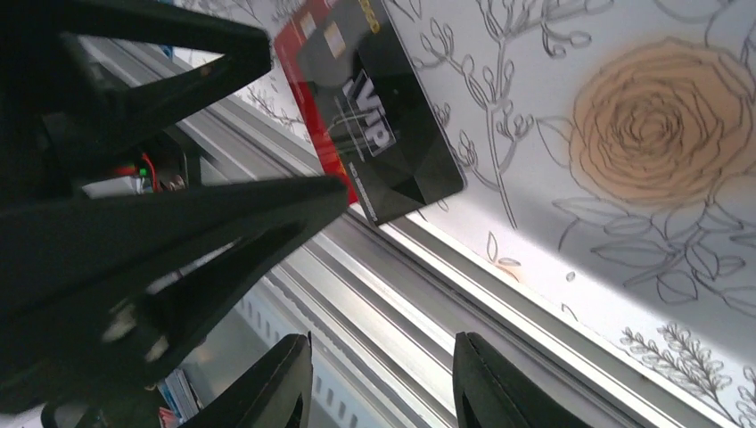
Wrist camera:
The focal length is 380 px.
> Compute the x-y correction (tool frame, no approach) needed to point the gripper at the black VIP credit card. (in millimeters) Digits only. Positive means right and up.
-6, 46
> Estimate how much forward motion is left before the fingertips come level with the black VIP credit card. (in millimeters) Digits only.
81
